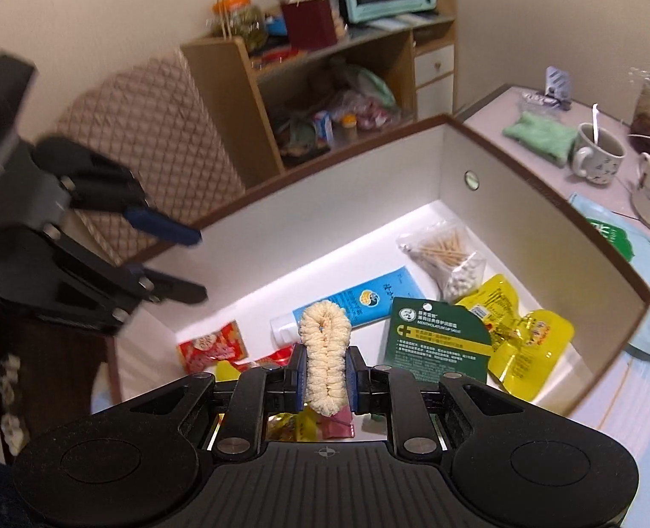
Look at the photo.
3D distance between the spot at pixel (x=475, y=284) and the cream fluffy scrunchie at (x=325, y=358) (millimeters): 185
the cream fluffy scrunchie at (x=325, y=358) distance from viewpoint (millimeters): 132
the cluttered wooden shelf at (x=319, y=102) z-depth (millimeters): 1011
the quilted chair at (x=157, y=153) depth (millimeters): 685
